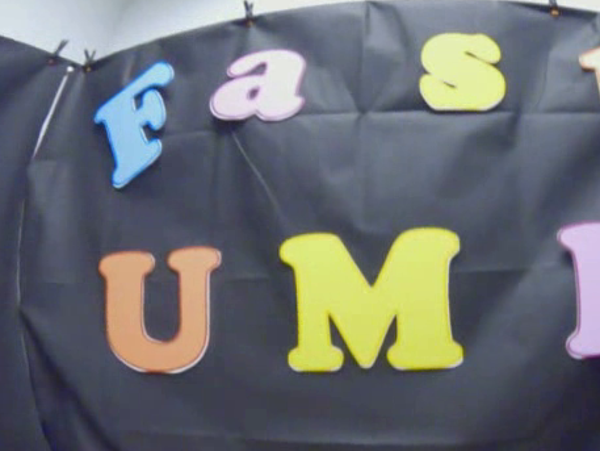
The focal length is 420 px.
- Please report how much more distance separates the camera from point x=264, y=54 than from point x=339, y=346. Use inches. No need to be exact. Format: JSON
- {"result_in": 7}
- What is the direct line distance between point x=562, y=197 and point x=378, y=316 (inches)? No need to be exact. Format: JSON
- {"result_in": 18}
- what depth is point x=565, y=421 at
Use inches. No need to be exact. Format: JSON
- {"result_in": 24}
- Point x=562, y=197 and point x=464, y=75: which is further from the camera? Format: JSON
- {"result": "point x=464, y=75"}
